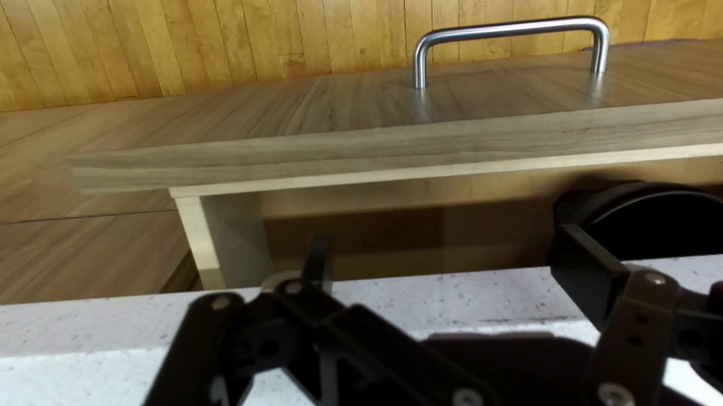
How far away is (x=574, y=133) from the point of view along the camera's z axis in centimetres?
17.6

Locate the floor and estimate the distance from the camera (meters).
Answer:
[197, 45], 0.922 meters

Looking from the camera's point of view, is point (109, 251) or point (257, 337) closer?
point (257, 337)

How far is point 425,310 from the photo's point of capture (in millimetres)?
174

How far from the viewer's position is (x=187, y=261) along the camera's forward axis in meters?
0.290

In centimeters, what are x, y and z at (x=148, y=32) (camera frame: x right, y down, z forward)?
(-48.0, -36.6, 91.2)

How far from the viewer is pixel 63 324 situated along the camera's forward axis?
18.8 centimetres

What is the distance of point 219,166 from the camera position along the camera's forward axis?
183mm

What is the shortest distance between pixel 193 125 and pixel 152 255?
0.134 m

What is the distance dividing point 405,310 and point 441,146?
0.072 m

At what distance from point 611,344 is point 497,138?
11.1cm

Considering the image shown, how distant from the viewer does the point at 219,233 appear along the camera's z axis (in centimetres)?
23.3

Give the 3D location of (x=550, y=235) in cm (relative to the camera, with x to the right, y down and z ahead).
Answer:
(14.4, 2.9, 32.0)

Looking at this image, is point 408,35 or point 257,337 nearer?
point 257,337

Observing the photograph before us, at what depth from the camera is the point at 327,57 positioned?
928 millimetres

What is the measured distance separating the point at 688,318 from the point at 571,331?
0.206ft

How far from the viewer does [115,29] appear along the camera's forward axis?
35.82 inches
